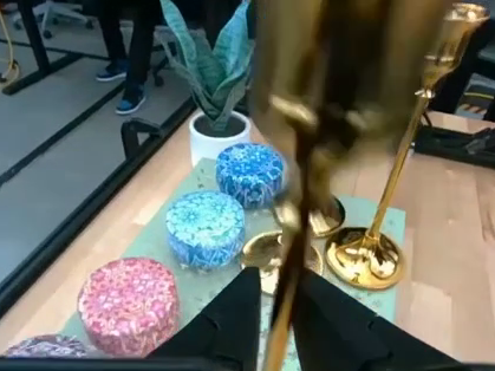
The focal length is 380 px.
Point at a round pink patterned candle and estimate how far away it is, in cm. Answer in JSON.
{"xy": [129, 301], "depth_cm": 24.3}
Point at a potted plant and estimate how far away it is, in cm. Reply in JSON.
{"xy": [213, 66], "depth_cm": 53.3}
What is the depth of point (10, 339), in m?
0.41
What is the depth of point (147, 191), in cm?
59.3
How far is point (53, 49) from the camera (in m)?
3.18
